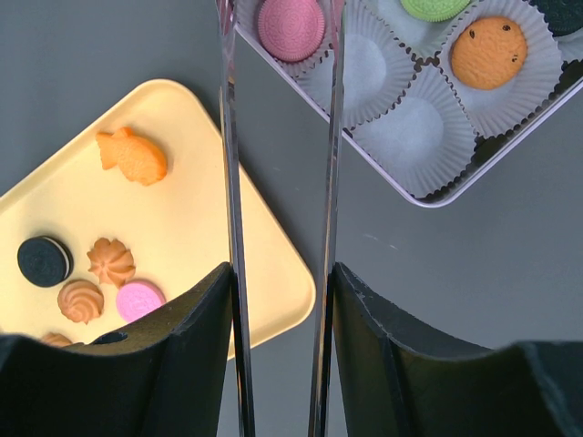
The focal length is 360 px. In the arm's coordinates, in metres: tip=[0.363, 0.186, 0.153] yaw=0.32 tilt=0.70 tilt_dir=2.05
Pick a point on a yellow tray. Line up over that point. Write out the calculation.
Yellow tray: pixel (170, 222)
Going straight down, the gripper lands at: (307, 216)
Offset right in the image ≈ -0.113 m
Offset up in the image ≈ -0.008 m
Image right, in the arm's axes = (cos(yaw), sin(yaw)) = (cos(0.32), sin(0.32)) = (0.949, 0.315)
Image up, in the arm's axes = (-sin(yaw), cos(yaw)) = (-0.315, 0.949)
Move = offset right × image right + offset up × image up = -0.113 × (0.949, 0.315) + (-0.008) × (-0.315, 0.949) = (-0.105, -0.043) m
Target = tip + move = (0.363, 0.186) + (-0.105, -0.043) = (0.258, 0.143) m
Length of the move = √((-0.105)² + (-0.043)²) = 0.113 m
Lined up before moving (within 0.02 m)? 0.113 ≥ 0.02, so no
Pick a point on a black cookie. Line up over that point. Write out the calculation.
Black cookie: pixel (46, 259)
Going straight down, the gripper lands at: (307, 216)
Offset right in the image ≈ -0.225 m
Offset up in the image ≈ -0.042 m
Image right, in the arm's axes = (cos(yaw), sin(yaw)) = (cos(0.32), sin(0.32)) = (0.949, 0.315)
Image up, in the arm's axes = (-sin(yaw), cos(yaw)) = (-0.315, 0.949)
Move = offset right × image right + offset up × image up = -0.225 × (0.949, 0.315) + (-0.042) × (-0.315, 0.949) = (-0.200, -0.111) m
Target = tip + move = (0.363, 0.186) + (-0.200, -0.111) = (0.163, 0.075) m
Length of the move = √((-0.200)² + (-0.111)²) = 0.229 m
Lined up before moving (within 0.02 m)? 0.229 ≥ 0.02, so no
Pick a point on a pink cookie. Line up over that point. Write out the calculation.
Pink cookie: pixel (290, 25)
Going straight down, the gripper lands at: (307, 216)
Offset right in the image ≈ -0.011 m
Offset up in the image ≈ 0.130 m
Image right, in the arm's axes = (cos(yaw), sin(yaw)) = (cos(0.32), sin(0.32)) = (0.949, 0.315)
Image up, in the arm's axes = (-sin(yaw), cos(yaw)) = (-0.315, 0.949)
Move = offset right × image right + offset up × image up = -0.011 × (0.949, 0.315) + 0.130 × (-0.315, 0.949) = (-0.051, 0.120) m
Target = tip + move = (0.363, 0.186) + (-0.051, 0.120) = (0.312, 0.306) m
Length of the move = √((-0.051)² + 0.120²) = 0.130 m
Lined up before moving (within 0.02 m)? 0.130 ≥ 0.02, so no
